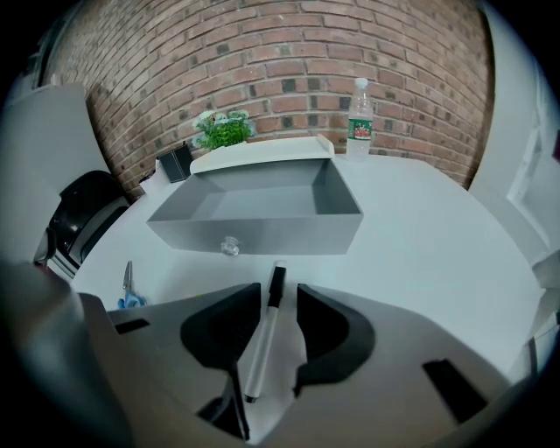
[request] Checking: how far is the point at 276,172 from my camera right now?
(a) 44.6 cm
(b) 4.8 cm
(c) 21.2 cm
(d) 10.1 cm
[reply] (c) 21.2 cm
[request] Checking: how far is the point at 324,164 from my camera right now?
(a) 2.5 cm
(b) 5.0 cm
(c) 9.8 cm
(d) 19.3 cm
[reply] (d) 19.3 cm
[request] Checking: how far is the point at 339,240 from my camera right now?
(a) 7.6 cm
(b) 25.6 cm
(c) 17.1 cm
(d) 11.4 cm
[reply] (d) 11.4 cm
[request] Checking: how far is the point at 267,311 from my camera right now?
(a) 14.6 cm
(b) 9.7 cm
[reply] (b) 9.7 cm
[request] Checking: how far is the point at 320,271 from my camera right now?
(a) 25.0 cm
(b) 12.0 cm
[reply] (b) 12.0 cm
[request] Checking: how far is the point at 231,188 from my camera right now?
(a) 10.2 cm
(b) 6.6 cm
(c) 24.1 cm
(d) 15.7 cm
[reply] (c) 24.1 cm
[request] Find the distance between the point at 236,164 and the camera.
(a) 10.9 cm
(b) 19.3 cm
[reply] (b) 19.3 cm
